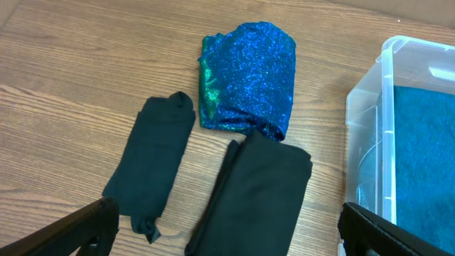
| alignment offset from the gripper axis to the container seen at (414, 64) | 11 in to the right, 0 in up |
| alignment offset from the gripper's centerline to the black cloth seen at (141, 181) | 5 in to the left, 6 in down |
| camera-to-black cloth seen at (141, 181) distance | 14 in |
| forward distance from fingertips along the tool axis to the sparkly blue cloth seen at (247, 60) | 12 in |
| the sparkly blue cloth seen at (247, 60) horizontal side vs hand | right |
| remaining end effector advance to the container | 11 in |
